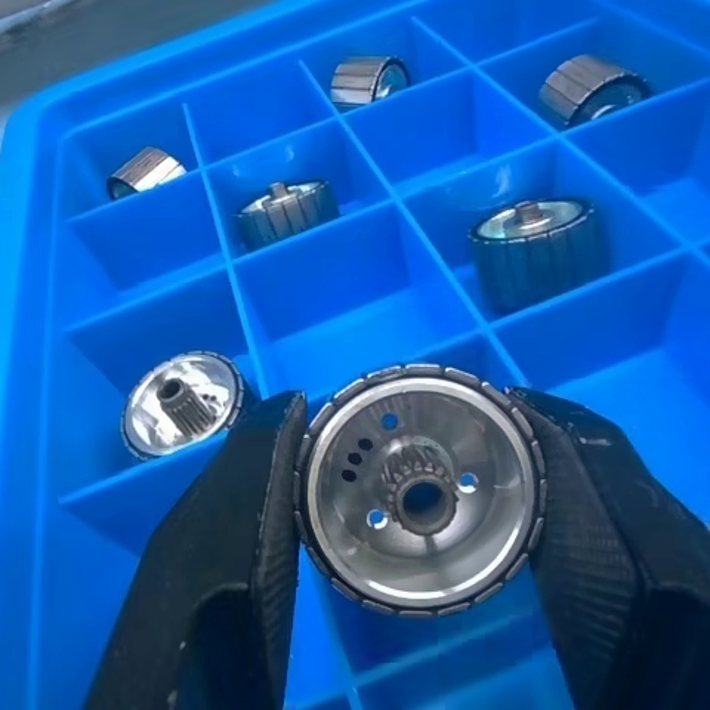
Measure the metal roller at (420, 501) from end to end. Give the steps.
Physical span ≈ 3.9 cm
Edges: (420, 364), (420, 616)
Apparent span = 616 − 364 = 252 px
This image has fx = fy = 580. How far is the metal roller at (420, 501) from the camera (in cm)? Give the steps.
Distance = focal length × physical span ÷ apparent span = 580 × 3.9 ÷ 252 = 9.0 cm
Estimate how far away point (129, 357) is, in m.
0.171
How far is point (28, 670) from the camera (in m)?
0.093
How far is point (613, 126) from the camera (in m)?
0.168
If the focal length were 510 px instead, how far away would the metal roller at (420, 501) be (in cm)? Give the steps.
Distance = focal length × physical span ÷ apparent span = 510 × 3.9 ÷ 252 = 7.9 cm
